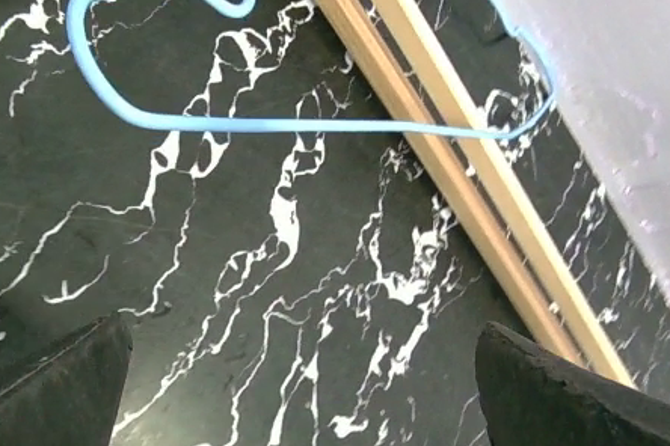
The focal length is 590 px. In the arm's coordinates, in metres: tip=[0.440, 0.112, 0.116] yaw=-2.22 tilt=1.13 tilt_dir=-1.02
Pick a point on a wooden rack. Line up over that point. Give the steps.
Wooden rack: pixel (504, 228)
Spot straight below the gripper: (138, 338)
Error right in the image ≈ 0.203 m
Error up in the image ≈ 0.064 m
Image right, in the arm's axes = (cos(yaw), sin(yaw)) = (cos(-2.22), sin(-2.22)) = (-0.605, -0.797)
Image up, in the arm's axes = (-sin(yaw), cos(yaw)) = (0.797, -0.605)
Move = error right × image right + error up × image up = 0.203 × (-0.605, -0.797) + 0.064 × (0.797, -0.605) = (-0.072, -0.201) m
New position = tip + move = (0.440, 0.112) + (-0.072, -0.201) = (0.368, -0.089) m
Length of the move = √((-0.072)² + (-0.201)²) = 0.214 m
Already lined up (within 0.02 m)? 0.214 ≥ 0.02, so no
